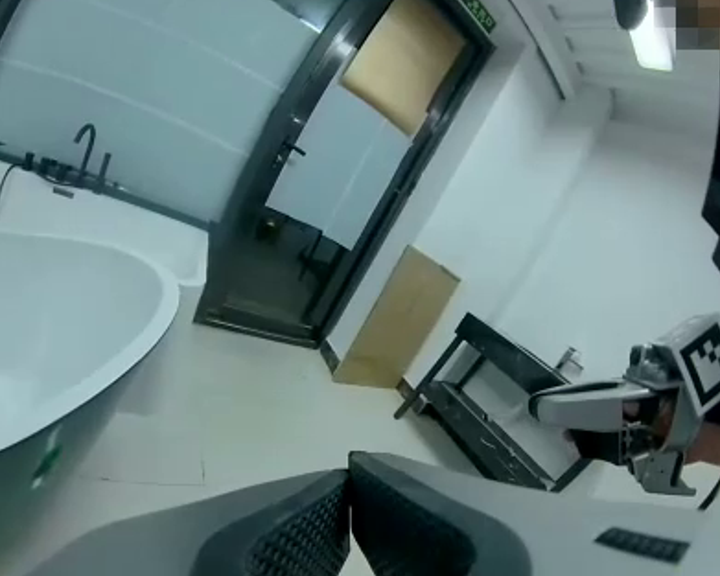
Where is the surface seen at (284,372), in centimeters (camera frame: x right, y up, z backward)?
(-43.3, -48.3, -150.3)

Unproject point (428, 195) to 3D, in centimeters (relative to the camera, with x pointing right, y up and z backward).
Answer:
(41.0, 56.0, -164.0)

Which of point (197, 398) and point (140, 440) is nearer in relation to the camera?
point (140, 440)

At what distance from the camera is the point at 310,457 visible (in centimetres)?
102.9

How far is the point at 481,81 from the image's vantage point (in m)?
1.56

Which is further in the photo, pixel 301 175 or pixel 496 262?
pixel 496 262

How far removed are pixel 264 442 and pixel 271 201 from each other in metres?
1.19

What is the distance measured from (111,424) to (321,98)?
1.70 metres

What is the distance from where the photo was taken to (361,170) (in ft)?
5.26

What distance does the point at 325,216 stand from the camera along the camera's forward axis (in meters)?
1.62

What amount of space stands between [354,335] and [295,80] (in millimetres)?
1467

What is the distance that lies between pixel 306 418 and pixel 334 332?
2.407 feet

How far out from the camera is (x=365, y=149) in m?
1.56

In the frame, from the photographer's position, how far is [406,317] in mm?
1795

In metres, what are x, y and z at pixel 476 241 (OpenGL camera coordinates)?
(0.789, 0.323, -1.832)

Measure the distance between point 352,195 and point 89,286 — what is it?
1400 mm

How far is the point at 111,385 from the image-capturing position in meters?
0.21

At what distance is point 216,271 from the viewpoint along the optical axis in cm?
140.9

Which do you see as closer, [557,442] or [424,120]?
[557,442]

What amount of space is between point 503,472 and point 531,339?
86.8cm

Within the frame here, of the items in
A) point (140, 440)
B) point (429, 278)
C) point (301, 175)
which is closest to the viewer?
point (140, 440)

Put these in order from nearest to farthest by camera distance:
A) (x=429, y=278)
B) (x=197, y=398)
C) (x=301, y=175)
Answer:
(x=197, y=398) → (x=301, y=175) → (x=429, y=278)

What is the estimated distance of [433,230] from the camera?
1.63 m
